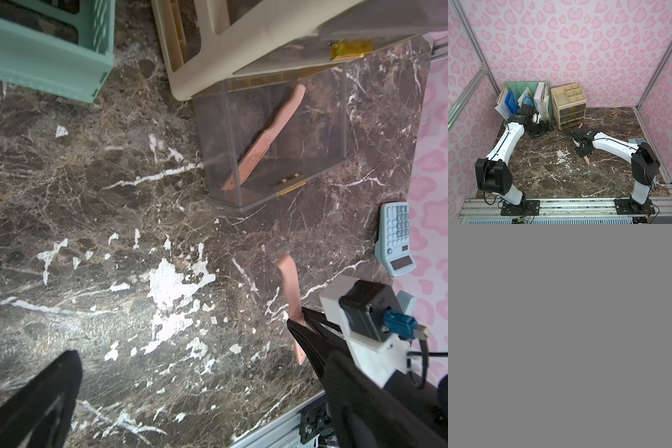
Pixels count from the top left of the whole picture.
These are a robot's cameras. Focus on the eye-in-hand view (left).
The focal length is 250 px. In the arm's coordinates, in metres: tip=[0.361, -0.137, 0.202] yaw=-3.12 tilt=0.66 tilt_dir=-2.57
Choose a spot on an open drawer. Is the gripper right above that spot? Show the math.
Open drawer: at (331, 116)
Going straight down, the gripper lands at: (98, 254)
Gap right in the image ≈ 0.369 m
Gap up in the image ≈ 0.165 m
Image right, in the arm's axes = (cos(yaw), sin(yaw)) = (cos(-3.12), sin(-3.12)) = (-1.000, -0.022)
Image up, in the arm's axes = (-sin(yaw), cos(yaw)) = (0.022, -1.000)
Move = gap right × image right + gap up × image up = 0.369 × (-1.000, -0.022) + 0.165 × (0.022, -1.000) = (-0.365, -0.173) m
Target = tip + move = (0.361, -0.137) + (-0.365, -0.173) = (-0.004, -0.310) m
Length of the move = √((-0.365)² + (-0.173)²) = 0.404 m
Lined up (within 0.02 m)? 0.404 ≥ 0.02, so no
